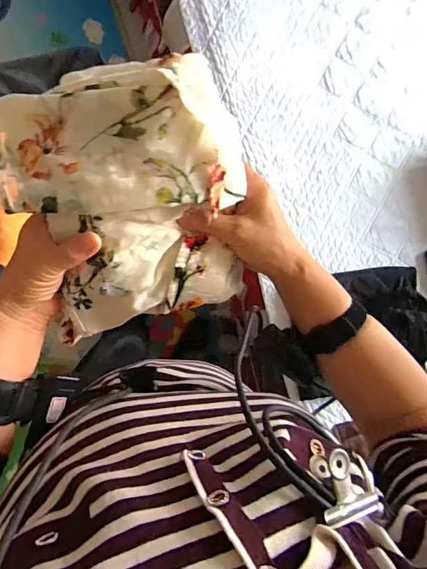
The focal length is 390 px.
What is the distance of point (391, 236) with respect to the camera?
93.5cm

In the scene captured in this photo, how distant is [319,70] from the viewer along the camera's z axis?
3.020ft

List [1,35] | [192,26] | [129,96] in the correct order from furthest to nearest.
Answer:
[1,35] → [192,26] → [129,96]

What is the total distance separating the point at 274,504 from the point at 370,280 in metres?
0.779

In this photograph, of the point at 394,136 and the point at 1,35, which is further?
the point at 1,35

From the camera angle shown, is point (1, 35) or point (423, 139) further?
point (1, 35)

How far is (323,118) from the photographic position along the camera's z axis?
0.922m

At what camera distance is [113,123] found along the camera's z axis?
29.4 cm

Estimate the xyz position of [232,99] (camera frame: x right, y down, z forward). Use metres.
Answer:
(0.043, -0.437, 0.894)

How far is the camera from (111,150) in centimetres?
30.1

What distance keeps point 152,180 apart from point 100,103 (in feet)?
0.223

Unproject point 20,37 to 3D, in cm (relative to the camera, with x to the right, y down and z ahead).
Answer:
(-64.8, -83.5, 126.9)

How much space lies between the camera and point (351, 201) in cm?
92.5

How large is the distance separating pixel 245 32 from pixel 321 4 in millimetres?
212

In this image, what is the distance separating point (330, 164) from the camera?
91.9 cm

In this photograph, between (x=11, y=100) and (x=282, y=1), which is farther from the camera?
(x=282, y=1)

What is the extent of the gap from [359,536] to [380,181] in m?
0.876

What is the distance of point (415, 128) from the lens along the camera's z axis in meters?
0.926

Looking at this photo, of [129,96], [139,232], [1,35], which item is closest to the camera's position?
[129,96]

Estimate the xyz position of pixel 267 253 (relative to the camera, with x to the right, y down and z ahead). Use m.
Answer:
(0.049, -0.030, 0.358)

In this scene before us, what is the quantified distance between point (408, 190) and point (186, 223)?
798mm

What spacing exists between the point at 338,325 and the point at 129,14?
1.348m

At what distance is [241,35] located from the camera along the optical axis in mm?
893
